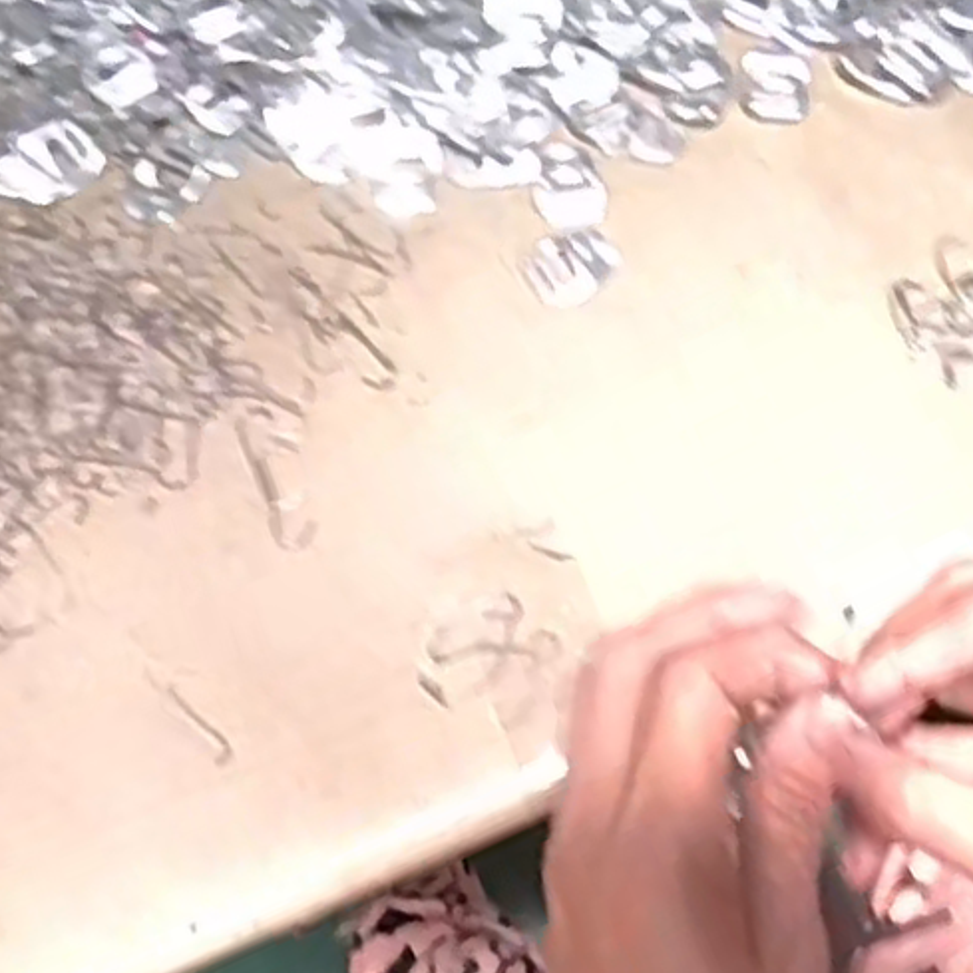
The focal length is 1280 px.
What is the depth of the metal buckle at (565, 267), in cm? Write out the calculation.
Opposite edges: (521, 267), (618, 267)
Actual size ≈ 4.1 cm
Size in the image = 618 − 521 = 97 px
Depth = focal length × actual size / size in the image = 1280 × 4.1 / 97 = 54.1 cm
